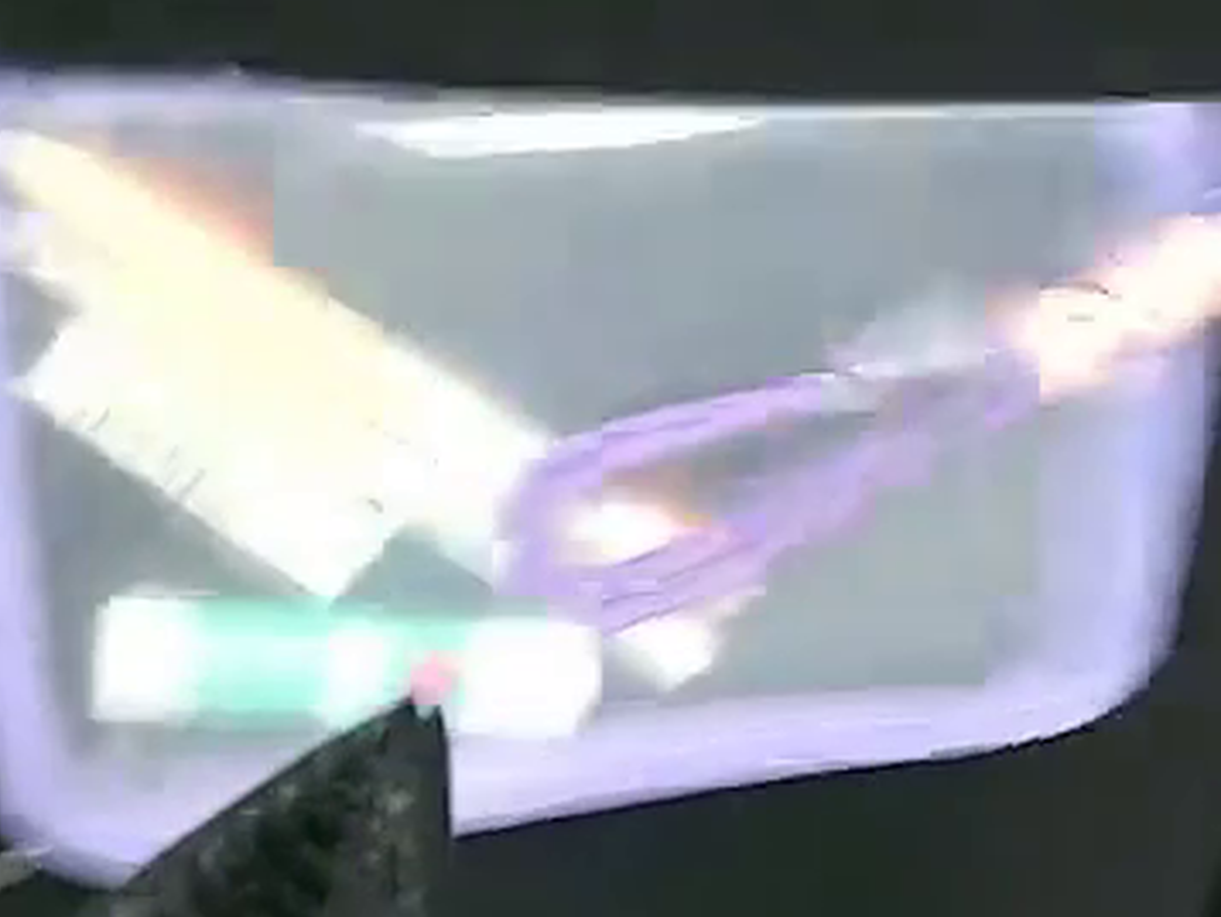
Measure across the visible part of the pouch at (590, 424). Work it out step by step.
Real size ≈ 13.4 cm
Edge pixels: (580, 812), (600, 97)
Size in pixels = √((600 − 580)² + (812 − 97)²) = 715 px
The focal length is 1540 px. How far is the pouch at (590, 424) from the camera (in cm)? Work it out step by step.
Depth = focal length × real size ÷ size in pixels = 1540 × 13.4 ÷ 715 = 28.9 cm
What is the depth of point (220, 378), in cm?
26.6
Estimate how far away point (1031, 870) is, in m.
0.33
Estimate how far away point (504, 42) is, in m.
0.27
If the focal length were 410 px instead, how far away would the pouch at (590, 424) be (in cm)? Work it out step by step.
Depth = focal length × real size ÷ size in pixels = 410 × 13.4 ÷ 715 = 7.7 cm
